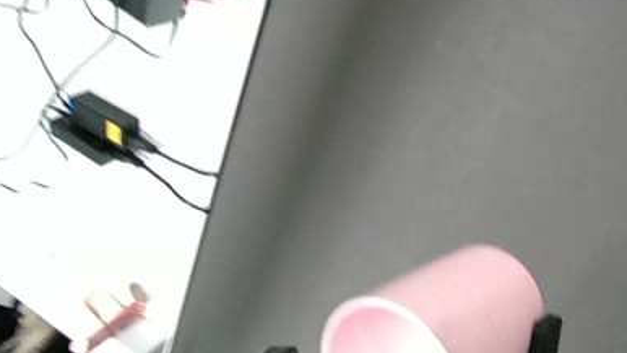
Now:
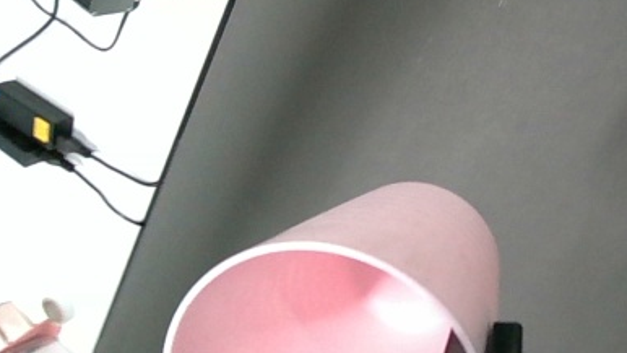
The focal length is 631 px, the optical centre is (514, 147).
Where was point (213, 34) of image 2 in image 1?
[255, 36]
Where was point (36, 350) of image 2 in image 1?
[128, 327]
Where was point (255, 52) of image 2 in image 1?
[292, 49]
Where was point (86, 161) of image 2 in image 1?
[153, 157]
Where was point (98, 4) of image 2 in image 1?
[151, 16]
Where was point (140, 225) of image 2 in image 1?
[206, 212]
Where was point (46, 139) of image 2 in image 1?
[117, 140]
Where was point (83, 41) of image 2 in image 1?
[141, 51]
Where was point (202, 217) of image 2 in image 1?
[259, 200]
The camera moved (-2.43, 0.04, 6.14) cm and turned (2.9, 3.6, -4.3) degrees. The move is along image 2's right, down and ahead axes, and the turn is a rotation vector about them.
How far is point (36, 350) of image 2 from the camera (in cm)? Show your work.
Match in image 1: (128, 327)
Lens distortion: too large to triangulate
Estimated depth ~ 92.1 cm
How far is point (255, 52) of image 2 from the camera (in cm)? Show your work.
Match in image 1: (292, 49)
Lens distortion: small
With the camera's turn undone = (292, 49) rotated by (-2.9, -3.6, 4.3) degrees = (255, 61)
Disparity in y = 61 - 52 = 9 px, too small to triangulate
Estimated depth ~ 66.1 cm
